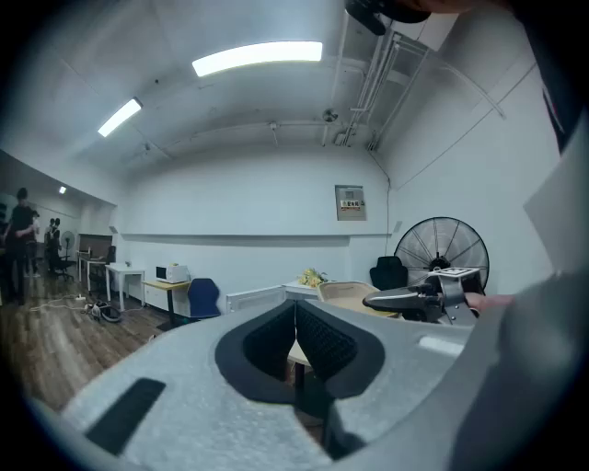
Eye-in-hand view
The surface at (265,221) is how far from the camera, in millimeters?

1925 mm

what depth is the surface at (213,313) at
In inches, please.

60.5 in

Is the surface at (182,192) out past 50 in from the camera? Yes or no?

yes

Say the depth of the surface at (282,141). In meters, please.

2.136 m

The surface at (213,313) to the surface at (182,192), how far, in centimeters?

205.6 cm

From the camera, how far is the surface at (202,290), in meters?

1.747 m

